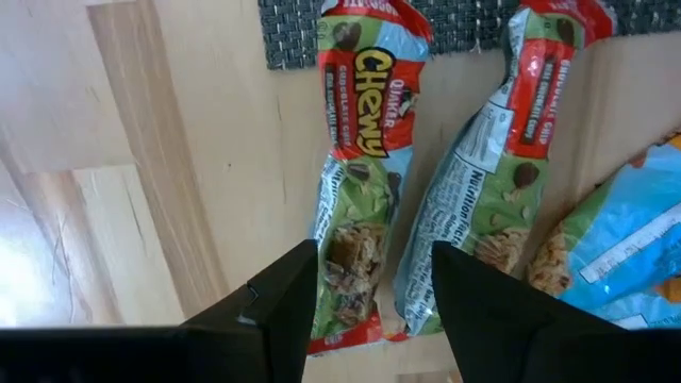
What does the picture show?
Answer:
Two Quaker Chewy chocolate chip granola bars and a mostly blue snack package lie on a wooden surface beneath a black gripper.
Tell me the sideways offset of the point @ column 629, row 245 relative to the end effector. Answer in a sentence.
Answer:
The TCP must translate sideways to align with the point @ column 629, row 245, by 8.8 centimeters right.
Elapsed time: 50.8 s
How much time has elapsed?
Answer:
The elapsed time is 50.8 s.
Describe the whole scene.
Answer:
Two red and green wrapped Chewy bars lie side by side on a light wooden surface, with a blue package partly visible at the right edge. A dark woven strip runs along the top, and black gripper fingers reach in from the bottom. A bright glare shows on the wood at the lower left.
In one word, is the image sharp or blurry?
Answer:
Blurry
